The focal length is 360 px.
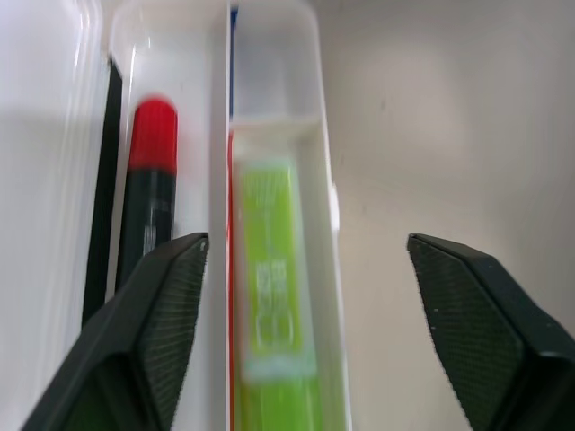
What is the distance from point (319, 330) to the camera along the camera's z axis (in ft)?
0.416

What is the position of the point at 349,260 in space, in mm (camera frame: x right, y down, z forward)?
(25, 17, 140)

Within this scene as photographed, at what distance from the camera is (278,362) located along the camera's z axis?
4.64 inches

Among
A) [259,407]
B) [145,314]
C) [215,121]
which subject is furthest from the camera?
[215,121]

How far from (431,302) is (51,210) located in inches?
4.65

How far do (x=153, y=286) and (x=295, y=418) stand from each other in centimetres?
7.6

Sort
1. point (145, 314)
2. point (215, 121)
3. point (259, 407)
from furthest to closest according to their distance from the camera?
point (215, 121)
point (259, 407)
point (145, 314)

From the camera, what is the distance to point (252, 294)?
124mm

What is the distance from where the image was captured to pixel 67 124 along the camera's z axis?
0.124 meters

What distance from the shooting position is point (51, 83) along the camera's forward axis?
0.407 ft

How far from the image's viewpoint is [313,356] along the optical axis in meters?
0.122

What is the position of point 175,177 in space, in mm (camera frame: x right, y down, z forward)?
(-43, -15, 139)

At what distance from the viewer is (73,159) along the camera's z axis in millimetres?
123

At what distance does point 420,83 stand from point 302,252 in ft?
0.318

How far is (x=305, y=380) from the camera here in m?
0.118

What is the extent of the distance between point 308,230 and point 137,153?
0.231 ft

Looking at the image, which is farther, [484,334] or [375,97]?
[375,97]

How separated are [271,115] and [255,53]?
0.110 ft

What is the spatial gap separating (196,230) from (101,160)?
0.142ft

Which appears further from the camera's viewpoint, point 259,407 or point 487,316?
point 259,407

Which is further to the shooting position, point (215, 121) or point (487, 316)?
point (215, 121)

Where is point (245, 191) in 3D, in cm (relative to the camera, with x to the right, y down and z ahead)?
(-1.5, -0.9, 13.3)

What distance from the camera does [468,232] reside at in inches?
5.61
